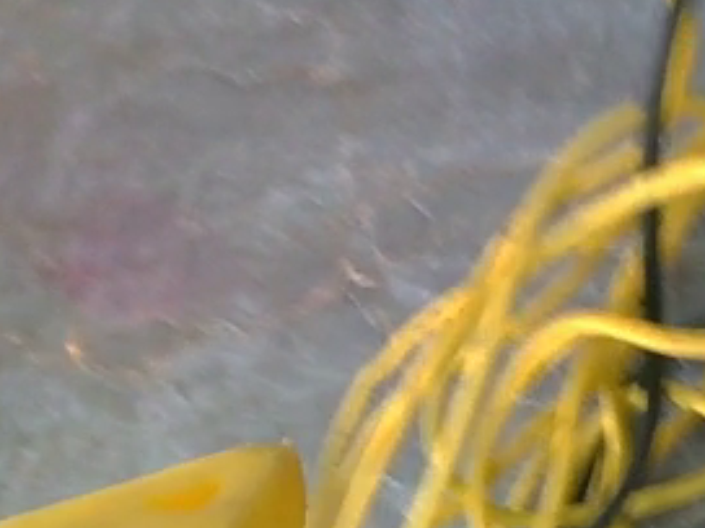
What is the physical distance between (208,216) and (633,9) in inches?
5.85

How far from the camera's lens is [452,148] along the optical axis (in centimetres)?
24.1

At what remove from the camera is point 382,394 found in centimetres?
23.0

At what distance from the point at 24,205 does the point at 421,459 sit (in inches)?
9.67

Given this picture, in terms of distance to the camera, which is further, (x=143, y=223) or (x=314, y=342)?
(x=143, y=223)

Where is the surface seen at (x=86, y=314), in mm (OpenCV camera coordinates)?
(-81, 14, 344)

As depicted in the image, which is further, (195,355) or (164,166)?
(164,166)

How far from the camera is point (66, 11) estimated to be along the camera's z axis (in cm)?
45.5

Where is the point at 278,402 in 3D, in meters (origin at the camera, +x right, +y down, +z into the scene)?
(-0.017, 0.032, 0.258)

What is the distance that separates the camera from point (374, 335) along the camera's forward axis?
0.787 feet

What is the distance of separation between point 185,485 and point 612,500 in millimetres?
85

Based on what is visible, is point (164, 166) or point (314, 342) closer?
point (314, 342)

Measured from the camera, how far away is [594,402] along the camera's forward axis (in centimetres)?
16.8

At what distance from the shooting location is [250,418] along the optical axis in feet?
0.866

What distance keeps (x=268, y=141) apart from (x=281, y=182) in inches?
0.73

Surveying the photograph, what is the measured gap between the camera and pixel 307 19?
31.0 centimetres

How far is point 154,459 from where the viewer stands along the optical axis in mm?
288

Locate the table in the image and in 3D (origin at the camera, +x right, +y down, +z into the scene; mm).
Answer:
[97,146], at (-90, -43, 385)
